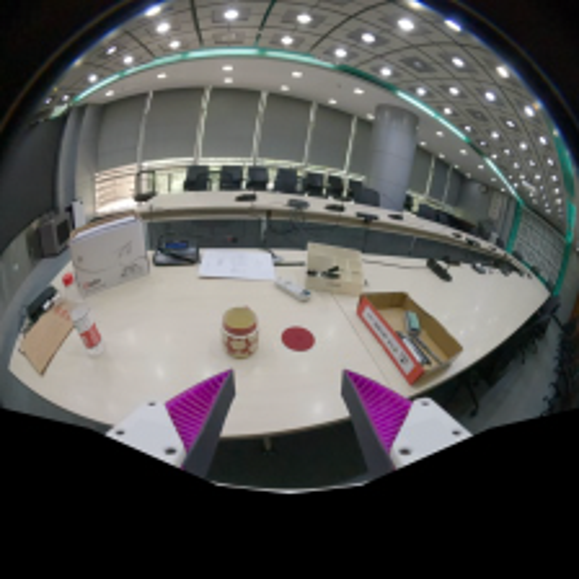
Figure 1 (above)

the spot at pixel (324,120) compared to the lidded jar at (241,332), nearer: lidded jar at (241,332)
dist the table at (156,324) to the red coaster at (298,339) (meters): 0.40
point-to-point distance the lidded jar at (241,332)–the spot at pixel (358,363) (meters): 0.30
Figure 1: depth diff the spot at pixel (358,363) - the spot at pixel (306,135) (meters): -4.18
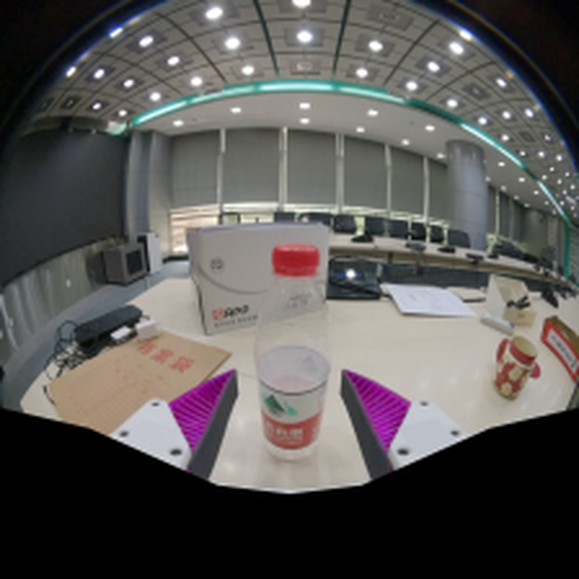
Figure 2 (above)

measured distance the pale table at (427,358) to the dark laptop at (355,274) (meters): 0.40
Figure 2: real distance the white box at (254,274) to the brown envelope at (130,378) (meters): 0.32
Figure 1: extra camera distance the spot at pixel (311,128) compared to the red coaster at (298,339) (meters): 4.03
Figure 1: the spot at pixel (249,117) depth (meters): 3.98
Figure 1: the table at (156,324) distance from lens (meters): 0.55
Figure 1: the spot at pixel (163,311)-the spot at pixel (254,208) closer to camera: spot at pixel (163,311)
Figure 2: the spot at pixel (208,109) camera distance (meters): 2.78
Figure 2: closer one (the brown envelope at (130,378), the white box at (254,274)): brown envelope
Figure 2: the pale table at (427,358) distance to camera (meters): 0.37
